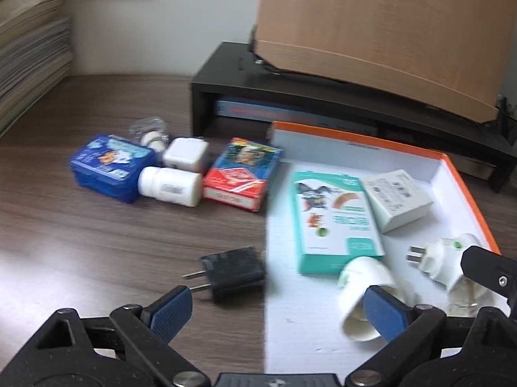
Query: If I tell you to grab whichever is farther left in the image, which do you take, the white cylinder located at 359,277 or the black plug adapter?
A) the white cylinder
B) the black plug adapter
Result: B) the black plug adapter
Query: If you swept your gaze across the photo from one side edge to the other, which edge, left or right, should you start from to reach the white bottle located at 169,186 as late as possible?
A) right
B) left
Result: A) right
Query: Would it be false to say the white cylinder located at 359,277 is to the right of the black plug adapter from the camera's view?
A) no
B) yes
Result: A) no
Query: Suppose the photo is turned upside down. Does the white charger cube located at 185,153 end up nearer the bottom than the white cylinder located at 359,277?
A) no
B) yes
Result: B) yes
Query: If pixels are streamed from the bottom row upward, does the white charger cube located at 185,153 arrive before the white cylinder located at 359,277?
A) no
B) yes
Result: A) no
